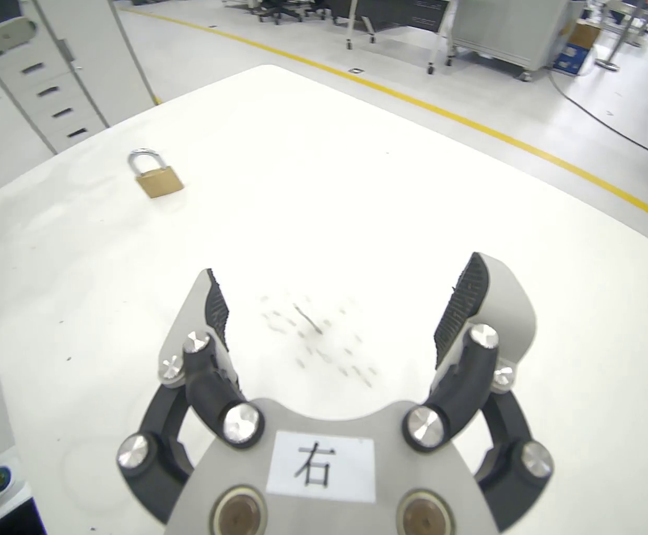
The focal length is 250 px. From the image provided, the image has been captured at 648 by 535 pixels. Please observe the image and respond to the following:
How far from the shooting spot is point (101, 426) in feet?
0.614

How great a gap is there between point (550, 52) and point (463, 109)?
131.9 centimetres

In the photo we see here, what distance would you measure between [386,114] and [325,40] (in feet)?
10.685

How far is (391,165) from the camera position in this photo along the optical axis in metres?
0.331

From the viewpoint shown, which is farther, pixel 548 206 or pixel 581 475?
pixel 548 206

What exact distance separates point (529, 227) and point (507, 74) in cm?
293.7

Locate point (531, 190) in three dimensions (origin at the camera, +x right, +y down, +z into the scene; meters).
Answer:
(0.263, -0.097, 0.297)

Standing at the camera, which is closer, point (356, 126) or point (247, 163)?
point (247, 163)

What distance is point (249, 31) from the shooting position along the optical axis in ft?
9.537

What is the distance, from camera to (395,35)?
2.685 metres

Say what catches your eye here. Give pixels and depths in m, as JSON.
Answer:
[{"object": "lock", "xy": [155, 178], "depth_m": 0.299}, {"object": "key", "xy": [309, 320], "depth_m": 0.221}]

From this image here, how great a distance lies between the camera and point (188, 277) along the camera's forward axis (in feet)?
0.826

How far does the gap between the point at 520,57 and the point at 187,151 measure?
3.155 m

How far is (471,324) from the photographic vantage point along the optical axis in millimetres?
81

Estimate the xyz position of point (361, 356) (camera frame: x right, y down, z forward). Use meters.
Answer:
(0.032, 0.070, 0.204)

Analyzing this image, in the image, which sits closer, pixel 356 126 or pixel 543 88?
pixel 356 126

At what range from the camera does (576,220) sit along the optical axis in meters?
0.269

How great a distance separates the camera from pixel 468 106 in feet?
5.798
